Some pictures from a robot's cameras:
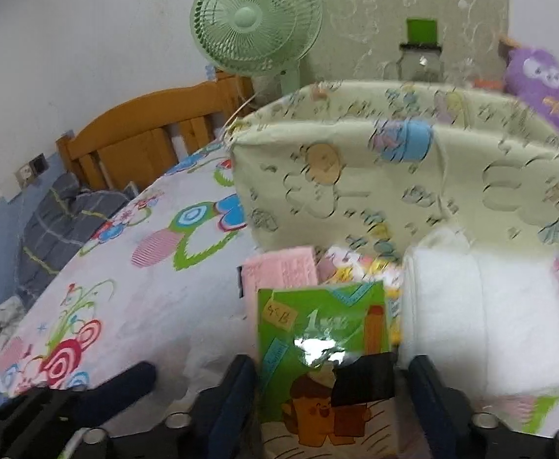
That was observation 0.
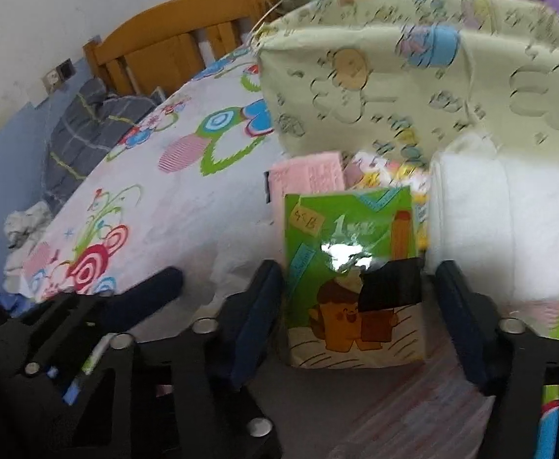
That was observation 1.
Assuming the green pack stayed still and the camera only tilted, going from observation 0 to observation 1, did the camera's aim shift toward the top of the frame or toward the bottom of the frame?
Toward the bottom of the frame
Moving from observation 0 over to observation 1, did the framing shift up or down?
Down
